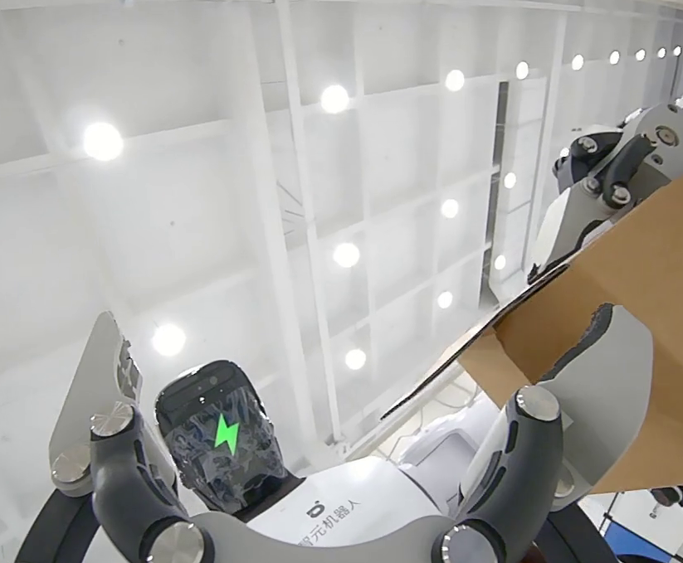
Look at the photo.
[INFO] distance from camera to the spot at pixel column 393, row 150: 414 cm
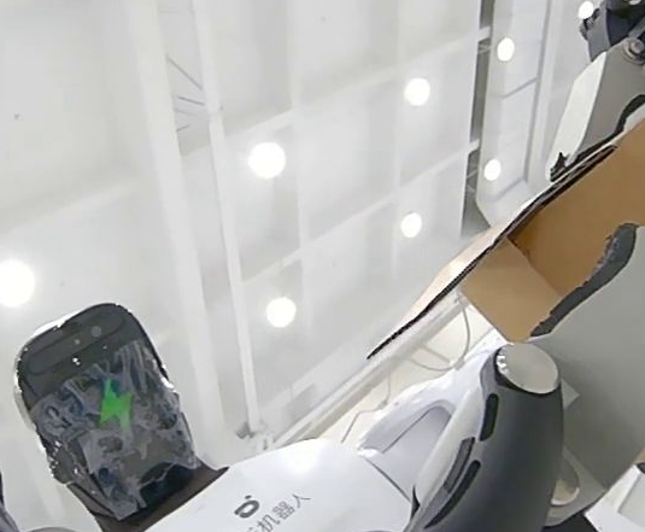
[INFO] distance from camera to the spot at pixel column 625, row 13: 20 cm
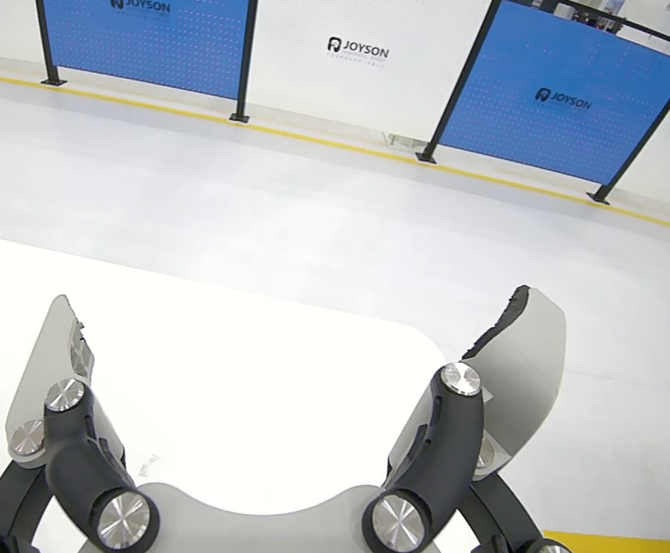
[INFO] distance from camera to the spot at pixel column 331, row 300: 150 cm
